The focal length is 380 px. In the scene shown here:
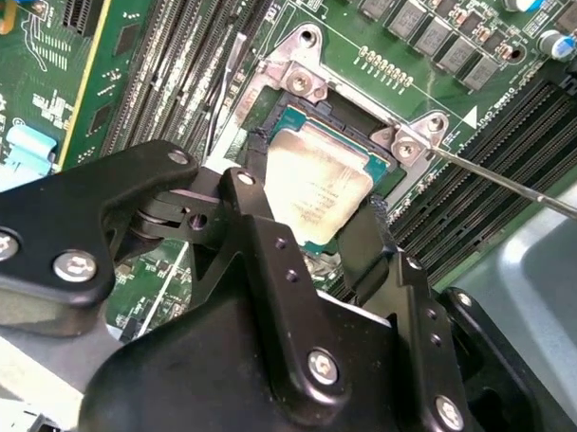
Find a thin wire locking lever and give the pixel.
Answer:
(511, 187)

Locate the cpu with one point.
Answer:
[316, 180]

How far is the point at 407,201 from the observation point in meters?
0.157

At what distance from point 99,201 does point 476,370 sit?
0.333 feet

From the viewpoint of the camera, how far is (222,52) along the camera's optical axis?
0.418ft

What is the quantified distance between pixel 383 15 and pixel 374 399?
10.9 centimetres

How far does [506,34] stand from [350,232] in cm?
8.4

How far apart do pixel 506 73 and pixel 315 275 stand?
0.110m

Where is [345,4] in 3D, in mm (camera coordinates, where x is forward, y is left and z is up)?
(118, -18, 67)

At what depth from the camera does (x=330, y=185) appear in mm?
143

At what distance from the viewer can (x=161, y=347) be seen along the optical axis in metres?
0.059

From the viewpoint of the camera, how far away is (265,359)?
0.216 ft

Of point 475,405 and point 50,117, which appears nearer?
point 475,405

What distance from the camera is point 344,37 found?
123 millimetres

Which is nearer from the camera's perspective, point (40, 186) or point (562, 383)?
point (40, 186)

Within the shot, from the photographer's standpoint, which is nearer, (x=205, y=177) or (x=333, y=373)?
(x=333, y=373)

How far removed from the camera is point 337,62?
0.128 meters

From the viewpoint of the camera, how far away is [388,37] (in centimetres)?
12.3

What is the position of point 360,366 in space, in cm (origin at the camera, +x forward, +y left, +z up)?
(7.6, -1.4, -3.0)
